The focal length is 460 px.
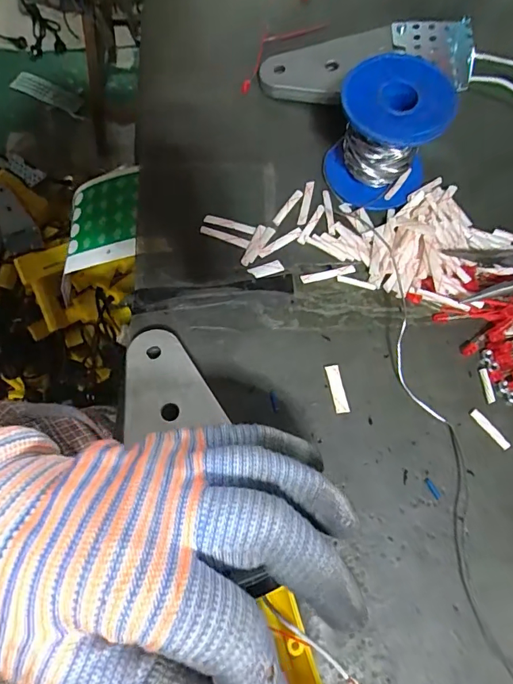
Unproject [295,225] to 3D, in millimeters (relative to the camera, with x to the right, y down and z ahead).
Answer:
(25, -75, 294)

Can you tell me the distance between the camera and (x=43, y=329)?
89.6 cm

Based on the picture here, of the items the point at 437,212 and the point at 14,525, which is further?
the point at 437,212

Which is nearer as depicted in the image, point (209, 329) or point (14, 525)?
point (14, 525)

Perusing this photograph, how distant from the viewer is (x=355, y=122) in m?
0.25

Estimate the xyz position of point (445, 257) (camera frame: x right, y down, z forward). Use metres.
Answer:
(0.115, -0.051, 0.278)

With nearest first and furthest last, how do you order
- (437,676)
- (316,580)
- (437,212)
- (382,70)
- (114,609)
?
(114,609)
(316,580)
(437,676)
(382,70)
(437,212)

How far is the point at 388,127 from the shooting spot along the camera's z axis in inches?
9.80

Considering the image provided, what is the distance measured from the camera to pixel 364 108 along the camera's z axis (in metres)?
0.25

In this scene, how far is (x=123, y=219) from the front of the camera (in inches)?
11.90

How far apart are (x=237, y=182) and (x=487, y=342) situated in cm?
18.7

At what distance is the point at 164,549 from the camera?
0.13m

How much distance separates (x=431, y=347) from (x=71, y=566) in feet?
0.72

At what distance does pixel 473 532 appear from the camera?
233mm

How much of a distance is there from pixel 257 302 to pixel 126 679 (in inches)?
7.48

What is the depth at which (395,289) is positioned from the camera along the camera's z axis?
279mm

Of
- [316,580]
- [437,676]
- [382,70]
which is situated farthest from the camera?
[382,70]

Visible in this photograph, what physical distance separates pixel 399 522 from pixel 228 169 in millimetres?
241

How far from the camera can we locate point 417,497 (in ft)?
0.78

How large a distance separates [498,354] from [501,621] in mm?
137

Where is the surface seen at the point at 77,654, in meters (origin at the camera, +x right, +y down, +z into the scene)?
(-0.052, 0.092, 0.134)

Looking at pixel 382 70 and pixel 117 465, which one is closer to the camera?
pixel 117 465

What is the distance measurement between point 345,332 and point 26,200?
80.4 centimetres
